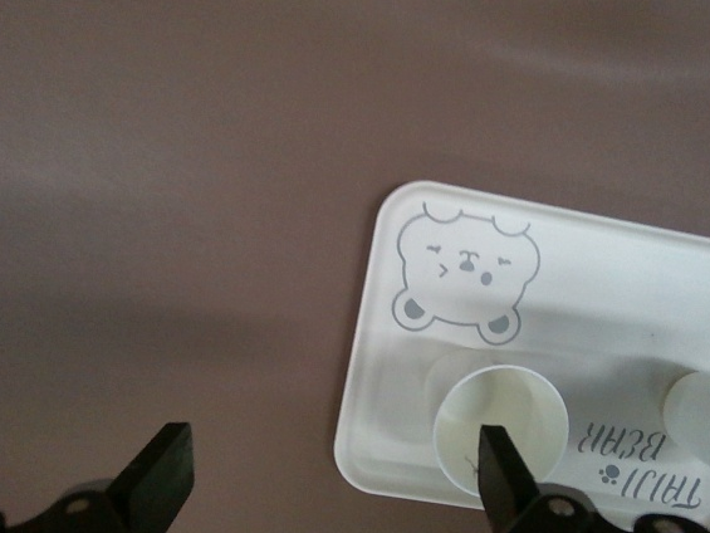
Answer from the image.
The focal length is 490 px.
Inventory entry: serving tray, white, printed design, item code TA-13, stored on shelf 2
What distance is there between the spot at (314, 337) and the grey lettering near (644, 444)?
0.257m
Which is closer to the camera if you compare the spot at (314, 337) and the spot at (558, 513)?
the spot at (558, 513)
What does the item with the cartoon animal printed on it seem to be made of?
It seems to be made of plastic.
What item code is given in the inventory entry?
TA-13
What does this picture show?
A white tray with a cartoon bear drawing and white cup-like objects on it lies on a brown surface, with dark gripper fingers at the bottom edge.
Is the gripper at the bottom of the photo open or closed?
Open
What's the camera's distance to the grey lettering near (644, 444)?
0.354m
